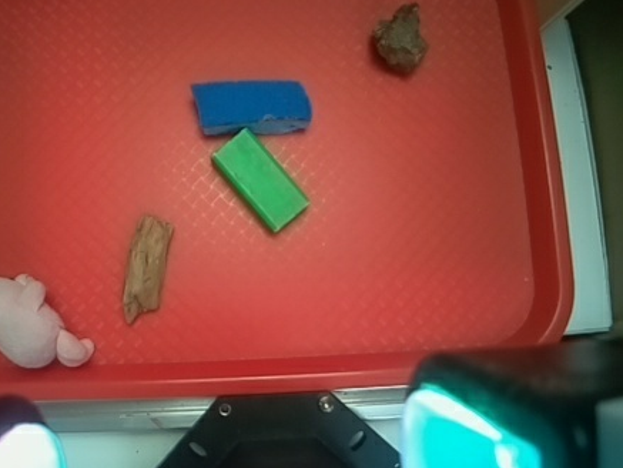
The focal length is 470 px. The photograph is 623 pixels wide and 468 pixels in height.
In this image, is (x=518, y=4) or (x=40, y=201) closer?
(x=40, y=201)

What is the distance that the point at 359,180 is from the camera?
1.012ft

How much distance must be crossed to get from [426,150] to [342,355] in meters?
0.142

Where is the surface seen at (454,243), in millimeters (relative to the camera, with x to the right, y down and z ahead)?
(91, 6, 314)

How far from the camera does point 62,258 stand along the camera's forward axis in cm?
27.0

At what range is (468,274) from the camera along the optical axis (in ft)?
1.026

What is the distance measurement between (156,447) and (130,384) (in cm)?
4.6

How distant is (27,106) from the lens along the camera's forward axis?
27.7cm

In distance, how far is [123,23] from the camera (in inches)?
11.61

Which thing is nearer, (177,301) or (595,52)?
(177,301)

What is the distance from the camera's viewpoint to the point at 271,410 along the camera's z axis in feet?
0.877

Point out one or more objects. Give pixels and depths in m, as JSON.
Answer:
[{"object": "pink bunny", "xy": [16, 314], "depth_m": 0.232}]

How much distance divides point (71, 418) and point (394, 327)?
0.206 m

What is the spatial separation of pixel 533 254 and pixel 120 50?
0.298 meters

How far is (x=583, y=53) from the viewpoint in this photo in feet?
1.136

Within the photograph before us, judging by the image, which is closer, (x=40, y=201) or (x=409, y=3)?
(x=40, y=201)

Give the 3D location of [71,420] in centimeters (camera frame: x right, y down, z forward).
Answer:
(-14.3, 11.3, 26.0)

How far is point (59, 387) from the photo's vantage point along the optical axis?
248mm
